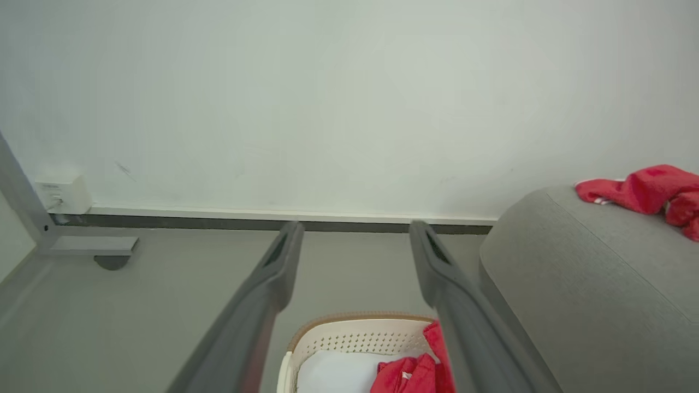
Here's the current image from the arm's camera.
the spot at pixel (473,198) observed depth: 84.6 centimeters
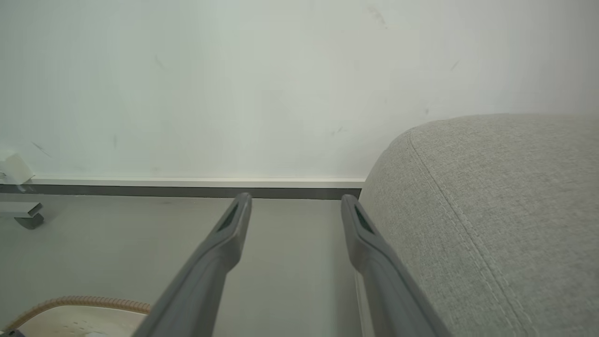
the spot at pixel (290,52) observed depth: 43.9 centimeters
